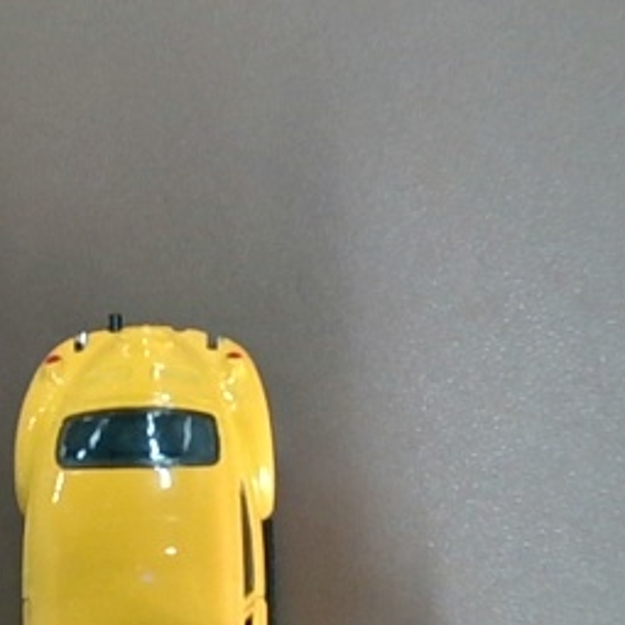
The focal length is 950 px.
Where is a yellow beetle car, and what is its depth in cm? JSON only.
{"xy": [145, 432], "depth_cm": 14.6}
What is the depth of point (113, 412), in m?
0.15
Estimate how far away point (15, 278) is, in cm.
19.1
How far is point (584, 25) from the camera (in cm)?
18.3
